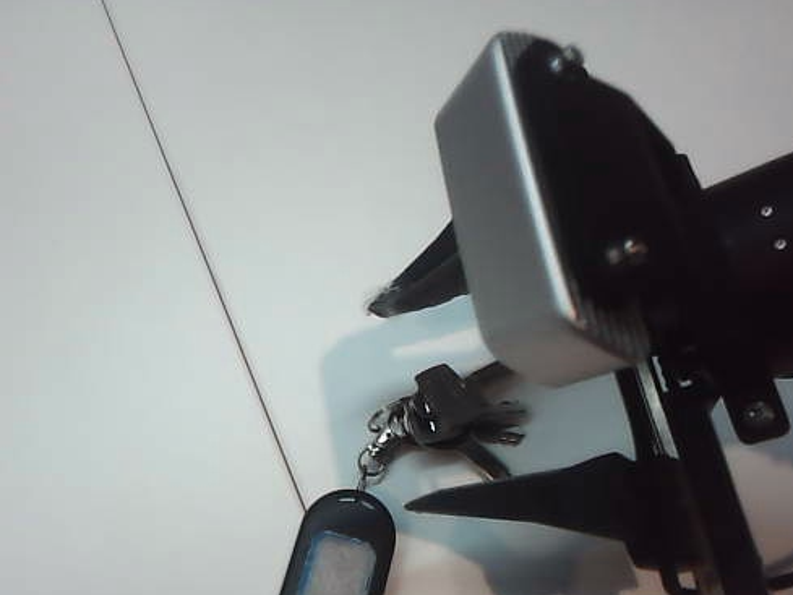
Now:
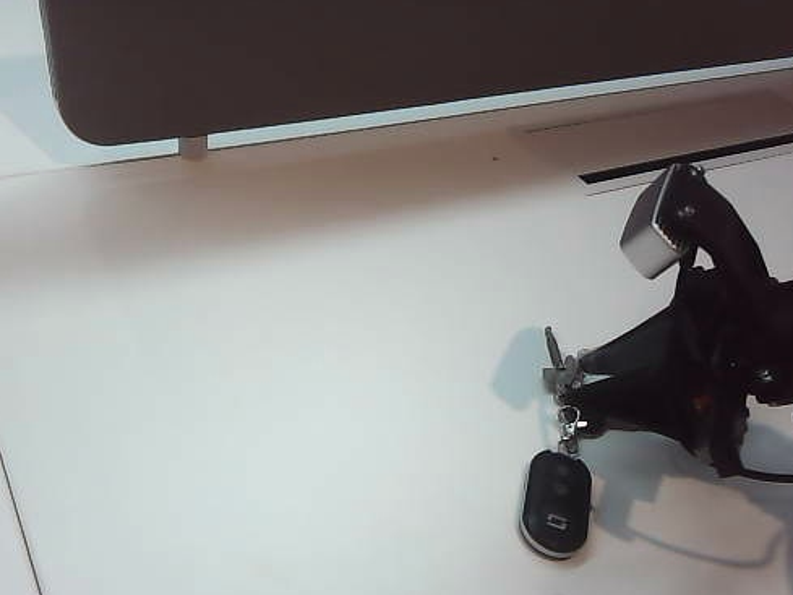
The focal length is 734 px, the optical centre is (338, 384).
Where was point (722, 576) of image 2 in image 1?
out of view
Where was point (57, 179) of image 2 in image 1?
out of view
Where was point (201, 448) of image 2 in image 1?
[343, 92]
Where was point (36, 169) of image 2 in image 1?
out of view
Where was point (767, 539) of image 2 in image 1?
out of view
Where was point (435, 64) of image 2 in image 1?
out of view
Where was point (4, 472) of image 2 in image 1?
[146, 114]
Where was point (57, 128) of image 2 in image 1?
out of view
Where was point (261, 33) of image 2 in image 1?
out of view
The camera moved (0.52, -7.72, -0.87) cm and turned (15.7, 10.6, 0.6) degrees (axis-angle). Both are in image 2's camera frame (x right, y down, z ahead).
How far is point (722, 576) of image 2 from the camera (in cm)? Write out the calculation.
Match in image 1: out of view, so can't triangulate
Estimated depth ≈ 39.9 cm
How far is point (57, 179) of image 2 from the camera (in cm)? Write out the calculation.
Match in image 1: out of view, so can't triangulate
Estimated depth ≈ 55.7 cm
